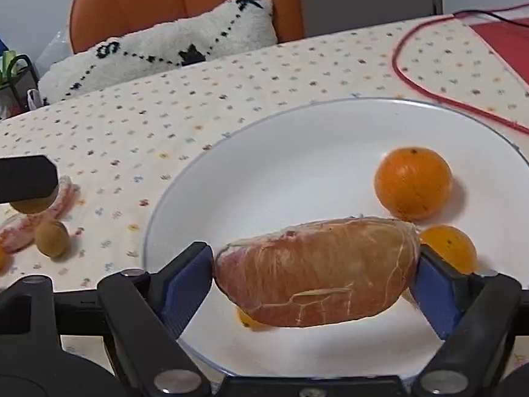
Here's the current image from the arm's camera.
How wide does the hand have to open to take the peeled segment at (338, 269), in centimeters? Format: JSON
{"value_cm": 2.9}
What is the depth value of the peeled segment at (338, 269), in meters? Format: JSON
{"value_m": 0.119}
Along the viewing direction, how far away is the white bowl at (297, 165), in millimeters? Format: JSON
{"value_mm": 297}
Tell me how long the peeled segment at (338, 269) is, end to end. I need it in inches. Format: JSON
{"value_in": 2.3}
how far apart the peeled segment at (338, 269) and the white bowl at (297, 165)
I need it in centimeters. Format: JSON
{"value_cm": 18.0}
